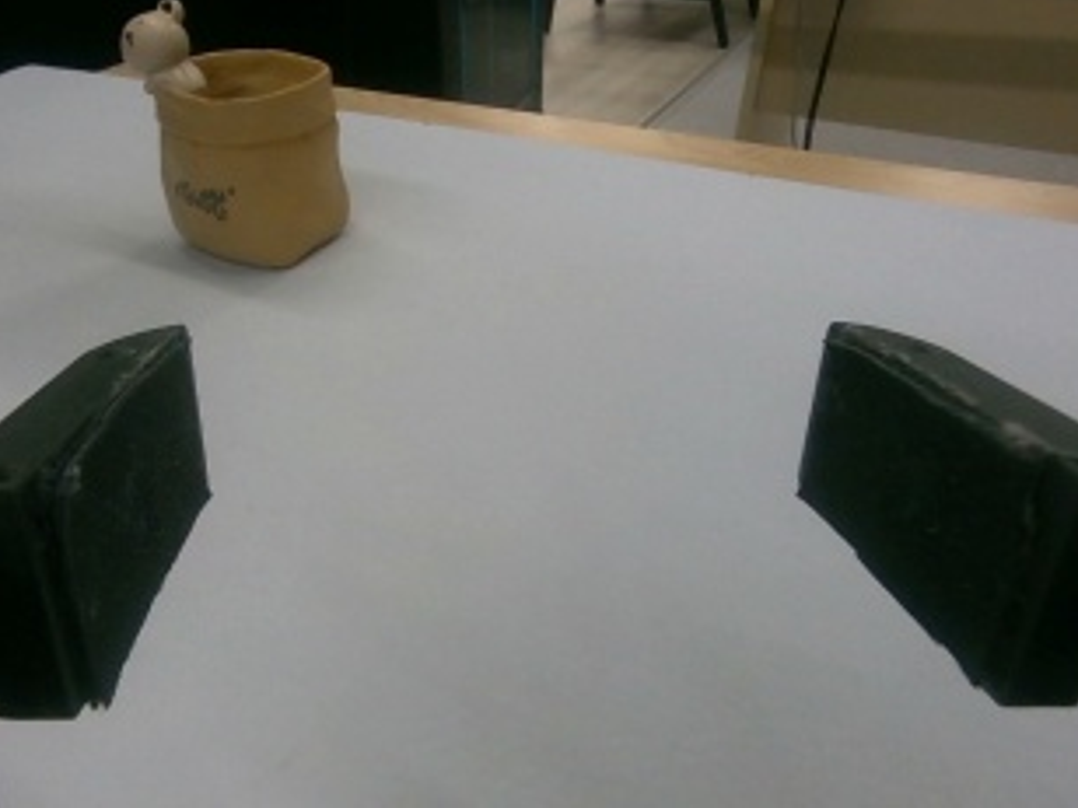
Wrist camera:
Which image half, right or left, should the arm drop a lid in so it is on the other side from the tan cup? Format: JSON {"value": "right"}
Measuring x from the photo's centre, increasing to the right, is the tan cup's horizontal error positive or negative? Format: JSON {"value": "negative"}
